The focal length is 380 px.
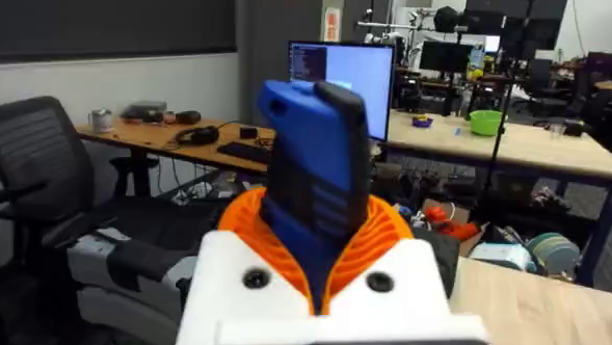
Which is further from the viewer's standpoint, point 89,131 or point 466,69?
point 466,69

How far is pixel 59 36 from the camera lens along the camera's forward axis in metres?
1.810

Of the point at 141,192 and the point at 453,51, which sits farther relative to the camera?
the point at 453,51

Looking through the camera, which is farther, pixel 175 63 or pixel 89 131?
pixel 175 63

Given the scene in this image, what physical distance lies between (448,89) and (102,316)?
3844 mm

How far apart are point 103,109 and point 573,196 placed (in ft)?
10.832

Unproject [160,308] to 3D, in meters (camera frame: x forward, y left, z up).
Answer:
(0.431, 0.165, -0.154)

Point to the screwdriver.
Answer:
[316, 188]

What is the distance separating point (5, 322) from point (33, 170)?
0.679 metres

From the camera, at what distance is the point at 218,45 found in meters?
2.852

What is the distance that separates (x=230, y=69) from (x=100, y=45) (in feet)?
3.807

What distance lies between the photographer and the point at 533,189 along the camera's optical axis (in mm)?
2400

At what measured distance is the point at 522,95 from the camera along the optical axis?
5586 mm

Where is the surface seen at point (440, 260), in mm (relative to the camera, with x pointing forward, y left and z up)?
(721, -254, -167)

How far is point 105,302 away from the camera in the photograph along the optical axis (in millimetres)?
473

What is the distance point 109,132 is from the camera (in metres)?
1.845

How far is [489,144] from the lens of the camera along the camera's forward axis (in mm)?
2010

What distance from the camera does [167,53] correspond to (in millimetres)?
2430
